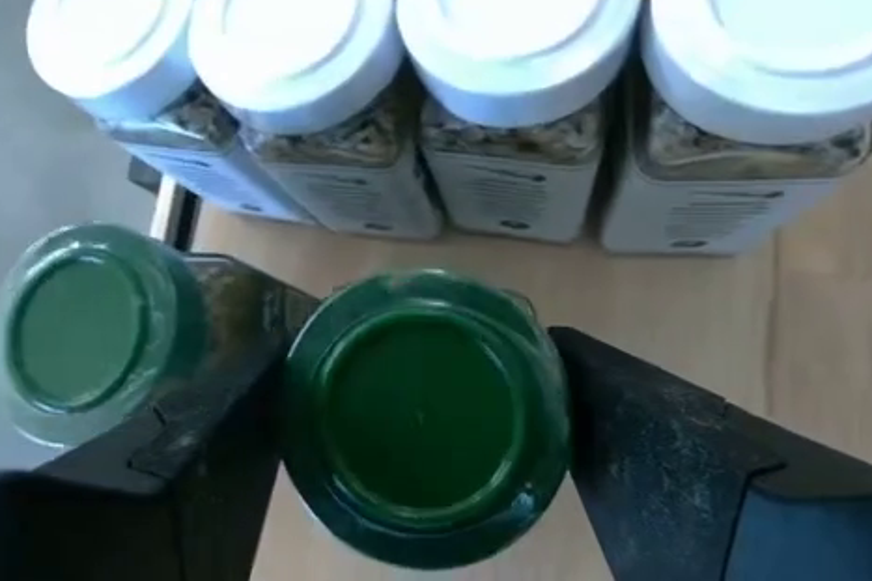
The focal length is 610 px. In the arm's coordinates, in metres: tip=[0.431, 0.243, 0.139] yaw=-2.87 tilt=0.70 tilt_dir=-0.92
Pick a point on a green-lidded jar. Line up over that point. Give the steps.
Green-lidded jar: pixel (426, 400)
Going straight down, the gripper lands at: (422, 355)
Gap right in the image ≈ 0.006 m
Gap up in the image ≈ -0.009 m
Image right, in the arm's axes = (cos(yaw), sin(yaw)) = (cos(-2.87), sin(-2.87)) = (-0.963, -0.268)
Image up, in the arm's axes = (-sin(yaw), cos(yaw)) = (0.268, -0.963)
Move = gap right × image right + gap up × image up = 0.006 × (-0.963, -0.268) + (-0.009) × (0.268, -0.963) = (-0.008, 0.007) m
Target = tip + move = (0.431, 0.243) + (-0.008, 0.007) = (0.423, 0.250) m
Distance to move = √((-0.008)² + 0.007²) = 0.011 m
Lined up already (within 0.02 m)? 0.011 < 0.02, so yes
